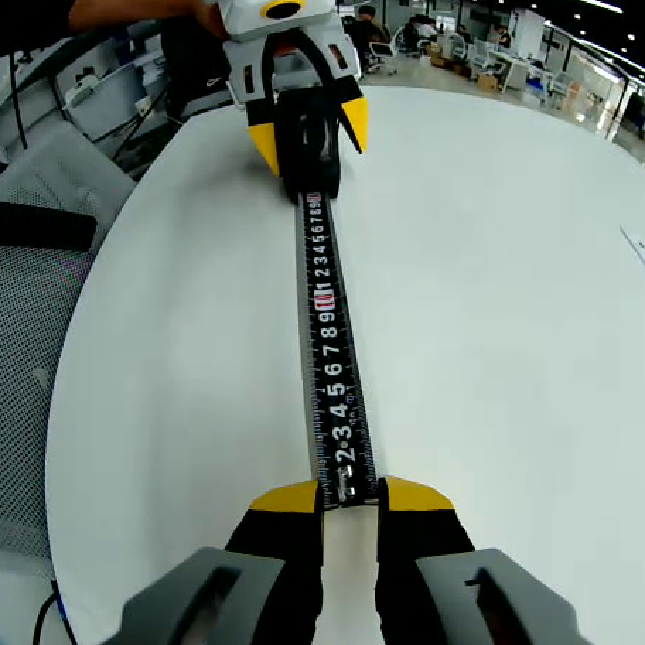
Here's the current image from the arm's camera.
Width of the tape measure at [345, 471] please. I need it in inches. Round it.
1 inch
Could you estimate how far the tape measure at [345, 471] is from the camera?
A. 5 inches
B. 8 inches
A
